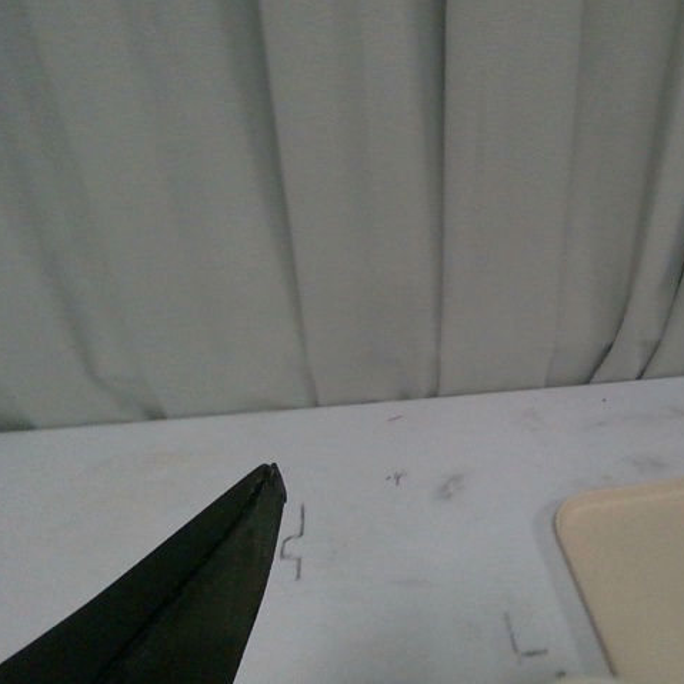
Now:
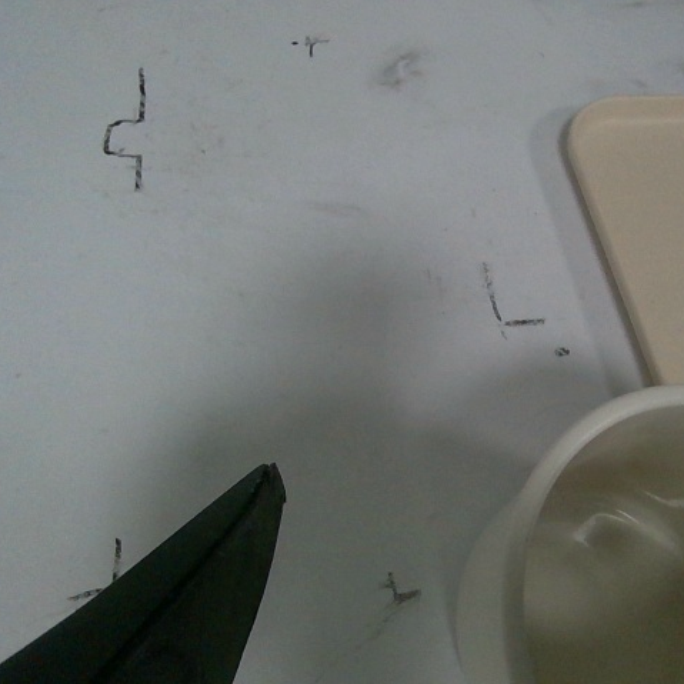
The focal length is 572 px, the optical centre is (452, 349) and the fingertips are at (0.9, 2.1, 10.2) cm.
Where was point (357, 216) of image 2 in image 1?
[425, 586]
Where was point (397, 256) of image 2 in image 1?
[450, 612]
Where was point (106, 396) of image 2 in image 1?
out of view
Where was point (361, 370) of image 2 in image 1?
out of view
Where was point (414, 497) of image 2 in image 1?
out of view
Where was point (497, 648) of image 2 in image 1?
out of view
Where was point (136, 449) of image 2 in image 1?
out of view
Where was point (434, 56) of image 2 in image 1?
[472, 476]
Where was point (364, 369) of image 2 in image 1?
out of view
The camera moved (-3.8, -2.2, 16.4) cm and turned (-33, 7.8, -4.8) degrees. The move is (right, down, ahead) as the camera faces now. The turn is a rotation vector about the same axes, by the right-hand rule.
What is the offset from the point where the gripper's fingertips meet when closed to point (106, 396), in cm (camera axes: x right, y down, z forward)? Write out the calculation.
Same point in image 1: out of view, so can't triangulate
Depth by eye ≈ 18.8 cm
Right of the camera = (x − centre x) × depth / focal length = (106 − 452) × 18.8 / 572 = -11.4 cm
Down from the camera = (y − centre y) × depth / focal length = (396 − 349) × 18.8 / 572 = 1.5 cm
From the fingertips = (right, down, depth) − fingertips = (-11.4, 1.5, 18.8) − (0.9, 2.1, 10.2) = (-12.3, -0.6, 8.6) cm
Would the fingertips close on that exact spot? no
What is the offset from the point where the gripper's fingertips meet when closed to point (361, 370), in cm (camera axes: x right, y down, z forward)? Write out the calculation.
Same point in image 1: out of view, so can't triangulate
Depth by eye ≈ 20.7 cm
Right of the camera = (x − centre x) × depth / focal length = (361 − 452) × 20.7 / 572 = -3.3 cm
Down from the camera = (y − centre y) × depth / focal length = (370 − 349) × 20.7 / 572 = 0.8 cm
From the fingertips = (right, down, depth) − fingertips = (-3.3, 0.8, 20.7) − (0.9, 2.1, 10.2) = (-4.2, -1.3, 10.5) cm
Would the fingertips close on that exact spot? no
